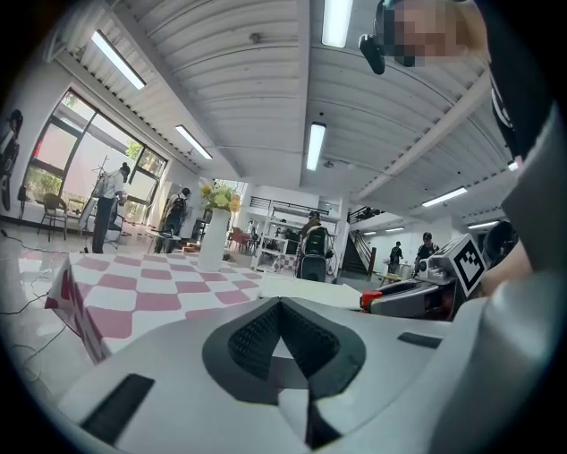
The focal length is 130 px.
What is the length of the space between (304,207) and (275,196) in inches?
50.93

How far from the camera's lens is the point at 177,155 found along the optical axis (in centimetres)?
337.3

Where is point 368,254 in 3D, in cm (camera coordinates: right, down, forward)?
(385.4, 125.4, 545.4)

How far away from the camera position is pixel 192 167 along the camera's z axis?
4108 millimetres

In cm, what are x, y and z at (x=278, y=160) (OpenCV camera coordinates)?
(-12.7, -171.8, 329.3)

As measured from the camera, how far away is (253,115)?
197.9cm

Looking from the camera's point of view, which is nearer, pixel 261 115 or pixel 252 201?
pixel 261 115

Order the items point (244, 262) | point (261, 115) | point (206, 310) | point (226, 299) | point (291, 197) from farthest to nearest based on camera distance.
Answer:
point (291, 197), point (244, 262), point (261, 115), point (226, 299), point (206, 310)

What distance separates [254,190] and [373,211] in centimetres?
534.2

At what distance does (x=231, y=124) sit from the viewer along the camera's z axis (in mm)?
2247

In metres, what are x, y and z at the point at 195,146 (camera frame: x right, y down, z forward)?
(-1.987, -1.822, 2.469)

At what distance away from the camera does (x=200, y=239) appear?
5149mm

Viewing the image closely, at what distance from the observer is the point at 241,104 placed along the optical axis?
1735mm

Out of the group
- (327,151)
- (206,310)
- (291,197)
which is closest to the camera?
(206,310)

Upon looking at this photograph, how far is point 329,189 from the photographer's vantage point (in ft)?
13.51

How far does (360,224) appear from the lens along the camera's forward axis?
18.508 feet

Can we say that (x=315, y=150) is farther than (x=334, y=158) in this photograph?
No

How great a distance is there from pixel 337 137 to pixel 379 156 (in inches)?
38.24

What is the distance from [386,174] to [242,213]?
5093 millimetres

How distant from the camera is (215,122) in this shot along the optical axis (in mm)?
2182

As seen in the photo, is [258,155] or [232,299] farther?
[258,155]

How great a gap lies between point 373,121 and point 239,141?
2.72 metres

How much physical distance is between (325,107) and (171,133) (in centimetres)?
382.2
